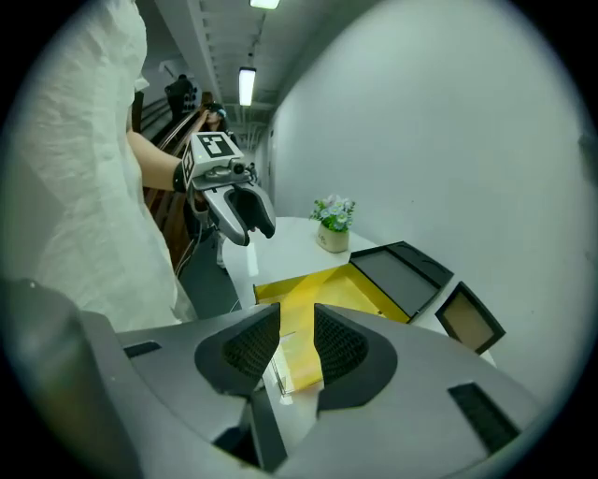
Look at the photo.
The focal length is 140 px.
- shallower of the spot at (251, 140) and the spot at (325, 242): spot at (325, 242)
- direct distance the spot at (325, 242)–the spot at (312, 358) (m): 0.35
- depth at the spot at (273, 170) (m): 2.53
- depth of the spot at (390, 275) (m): 0.30
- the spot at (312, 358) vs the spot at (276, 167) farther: spot at (276, 167)
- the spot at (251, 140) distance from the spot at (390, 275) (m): 4.74
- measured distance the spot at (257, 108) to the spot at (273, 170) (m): 1.47
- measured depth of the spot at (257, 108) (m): 2.26
